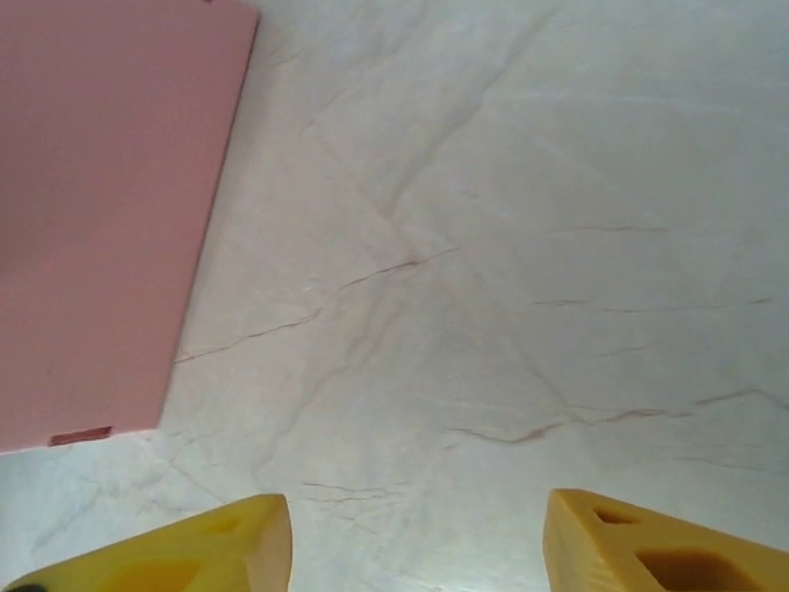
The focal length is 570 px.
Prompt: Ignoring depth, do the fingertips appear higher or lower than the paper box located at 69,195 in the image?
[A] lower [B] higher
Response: [A] lower

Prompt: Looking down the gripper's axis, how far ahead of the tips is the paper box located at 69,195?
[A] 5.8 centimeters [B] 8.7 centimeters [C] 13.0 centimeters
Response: [B] 8.7 centimeters

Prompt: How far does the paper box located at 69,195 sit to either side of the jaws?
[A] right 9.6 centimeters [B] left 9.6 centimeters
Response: [B] left 9.6 centimeters

